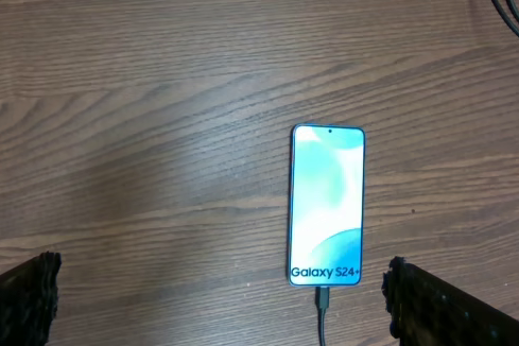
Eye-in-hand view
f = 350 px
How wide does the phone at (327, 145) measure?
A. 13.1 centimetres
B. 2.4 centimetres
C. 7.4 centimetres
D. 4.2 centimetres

C

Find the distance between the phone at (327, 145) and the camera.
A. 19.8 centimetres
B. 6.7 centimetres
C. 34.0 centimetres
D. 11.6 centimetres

C

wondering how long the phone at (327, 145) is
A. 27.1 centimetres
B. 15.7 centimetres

B

